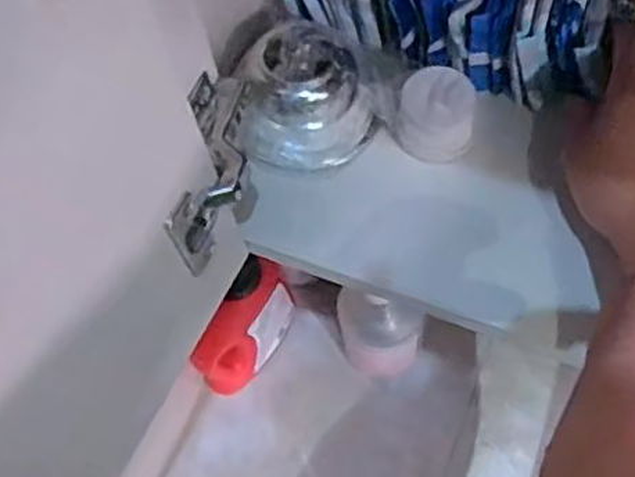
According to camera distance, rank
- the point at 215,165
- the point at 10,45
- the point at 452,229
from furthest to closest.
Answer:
the point at 452,229
the point at 215,165
the point at 10,45

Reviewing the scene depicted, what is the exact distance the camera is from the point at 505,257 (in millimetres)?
474

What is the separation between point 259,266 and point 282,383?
0.513 ft

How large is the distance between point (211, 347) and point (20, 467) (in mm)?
356

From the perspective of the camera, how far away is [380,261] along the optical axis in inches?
18.89

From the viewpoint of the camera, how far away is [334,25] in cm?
54.2

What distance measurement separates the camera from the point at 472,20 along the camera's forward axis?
0.477 meters

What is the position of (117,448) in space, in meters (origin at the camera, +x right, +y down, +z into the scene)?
(-0.102, 0.110, 0.438)

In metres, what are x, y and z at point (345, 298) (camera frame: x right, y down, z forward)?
(0.027, 0.053, 0.705)

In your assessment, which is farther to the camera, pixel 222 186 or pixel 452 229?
pixel 452 229

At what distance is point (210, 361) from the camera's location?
71.7 centimetres

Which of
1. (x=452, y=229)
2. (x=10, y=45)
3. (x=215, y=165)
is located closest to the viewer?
(x=10, y=45)

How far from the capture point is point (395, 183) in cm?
50.4

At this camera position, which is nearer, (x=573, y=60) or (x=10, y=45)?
(x=10, y=45)

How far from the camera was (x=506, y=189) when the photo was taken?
0.497 m

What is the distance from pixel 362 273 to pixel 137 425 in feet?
0.488

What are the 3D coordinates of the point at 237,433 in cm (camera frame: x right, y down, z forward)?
(-7.3, 18.6, 78.0)

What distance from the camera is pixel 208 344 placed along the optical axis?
705 millimetres

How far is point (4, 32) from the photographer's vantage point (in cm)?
25.2

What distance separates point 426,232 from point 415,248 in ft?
0.045

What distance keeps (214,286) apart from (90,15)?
216 millimetres

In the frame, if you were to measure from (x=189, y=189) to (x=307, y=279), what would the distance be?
1.393ft
